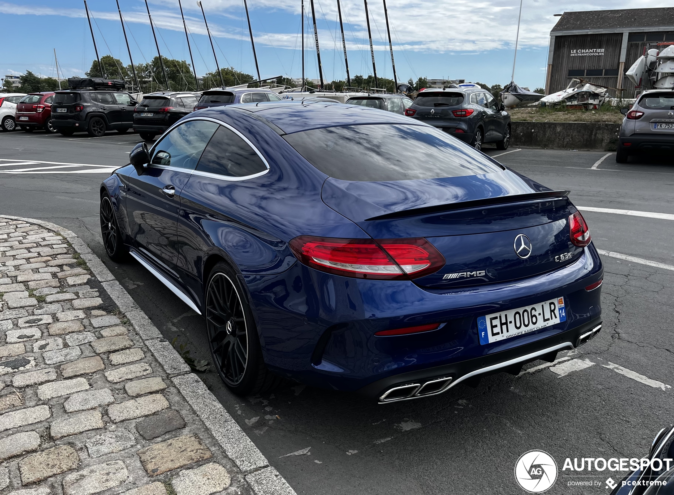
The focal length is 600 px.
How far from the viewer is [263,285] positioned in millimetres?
2861

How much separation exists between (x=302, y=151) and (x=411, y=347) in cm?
127

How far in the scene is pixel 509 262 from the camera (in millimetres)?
2713

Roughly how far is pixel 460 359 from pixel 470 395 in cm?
85

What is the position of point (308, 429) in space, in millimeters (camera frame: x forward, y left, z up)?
(3016, 144, -919)

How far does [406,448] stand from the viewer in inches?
112

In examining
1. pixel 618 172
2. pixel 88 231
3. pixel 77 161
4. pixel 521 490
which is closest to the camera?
pixel 521 490

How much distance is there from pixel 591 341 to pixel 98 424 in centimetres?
309

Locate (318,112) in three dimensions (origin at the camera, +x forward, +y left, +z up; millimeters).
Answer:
(3871, 119, 877)

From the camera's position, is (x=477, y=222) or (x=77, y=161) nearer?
(x=477, y=222)

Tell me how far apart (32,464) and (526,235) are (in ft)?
8.05

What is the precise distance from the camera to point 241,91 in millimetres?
16141

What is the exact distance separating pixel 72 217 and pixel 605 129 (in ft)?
50.5

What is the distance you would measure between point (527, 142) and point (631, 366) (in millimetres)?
16766

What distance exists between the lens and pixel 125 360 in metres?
3.64

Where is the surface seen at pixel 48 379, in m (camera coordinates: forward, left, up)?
(3.41, 1.65, -0.75)

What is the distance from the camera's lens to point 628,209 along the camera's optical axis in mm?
8344

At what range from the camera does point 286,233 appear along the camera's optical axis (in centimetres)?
279

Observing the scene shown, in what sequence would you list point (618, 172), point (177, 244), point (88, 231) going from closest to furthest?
point (177, 244) < point (88, 231) < point (618, 172)

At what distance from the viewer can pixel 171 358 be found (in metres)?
3.66

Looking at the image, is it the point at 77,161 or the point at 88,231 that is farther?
the point at 77,161

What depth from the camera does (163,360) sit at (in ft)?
11.9

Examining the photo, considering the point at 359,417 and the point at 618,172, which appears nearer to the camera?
the point at 359,417
